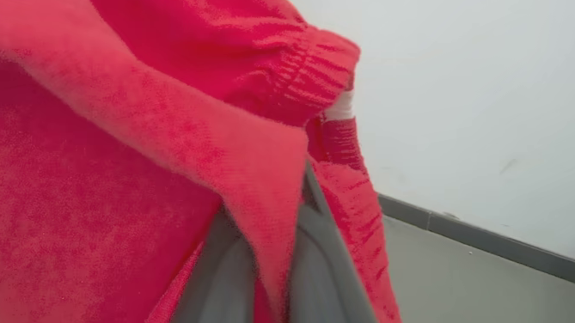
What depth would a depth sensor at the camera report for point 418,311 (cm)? The camera is 73.1 centimeters from point 418,311.
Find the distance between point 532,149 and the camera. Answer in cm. It's about 68.2 centimeters away.
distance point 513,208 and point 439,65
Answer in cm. That's roughly 27.4 centimeters.
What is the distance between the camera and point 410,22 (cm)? Maybe 68.1 centimeters.
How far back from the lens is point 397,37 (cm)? Somewhere near 70.3 centimeters.
